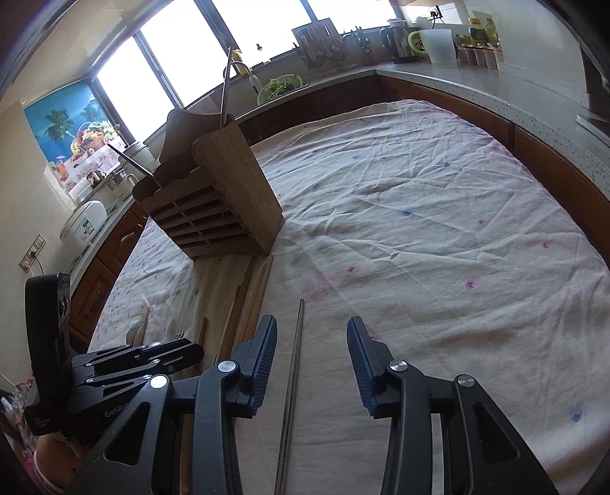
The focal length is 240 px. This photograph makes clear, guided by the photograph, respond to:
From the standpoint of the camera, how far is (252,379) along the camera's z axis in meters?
0.072

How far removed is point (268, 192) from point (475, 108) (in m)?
0.420

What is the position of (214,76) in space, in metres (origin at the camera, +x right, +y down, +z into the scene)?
(-0.774, -1.497, 1.343)

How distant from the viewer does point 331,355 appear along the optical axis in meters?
0.151

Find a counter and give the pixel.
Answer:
[496,84]

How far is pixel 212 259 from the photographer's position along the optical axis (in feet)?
0.935

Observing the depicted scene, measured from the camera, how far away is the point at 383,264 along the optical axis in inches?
7.15

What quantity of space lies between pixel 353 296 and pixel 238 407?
4.96 inches

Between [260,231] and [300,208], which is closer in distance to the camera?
[260,231]

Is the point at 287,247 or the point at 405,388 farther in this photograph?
the point at 287,247

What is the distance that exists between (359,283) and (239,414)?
5.33 inches

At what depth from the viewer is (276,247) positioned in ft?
0.824

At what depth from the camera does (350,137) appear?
37.2 centimetres

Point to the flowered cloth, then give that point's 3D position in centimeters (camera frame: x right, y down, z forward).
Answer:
(418,229), at (9.5, -2.8, 18.9)

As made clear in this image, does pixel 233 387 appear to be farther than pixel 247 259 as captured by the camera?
No

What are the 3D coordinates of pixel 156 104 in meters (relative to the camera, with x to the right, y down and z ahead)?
(-1.383, -1.418, 1.421)

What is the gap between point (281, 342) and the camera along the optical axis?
0.172 meters

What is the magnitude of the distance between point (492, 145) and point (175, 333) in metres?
0.466

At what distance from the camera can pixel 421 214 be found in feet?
0.649

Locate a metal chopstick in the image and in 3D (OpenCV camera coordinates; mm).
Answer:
[291,381], at (-13, 84, 148)
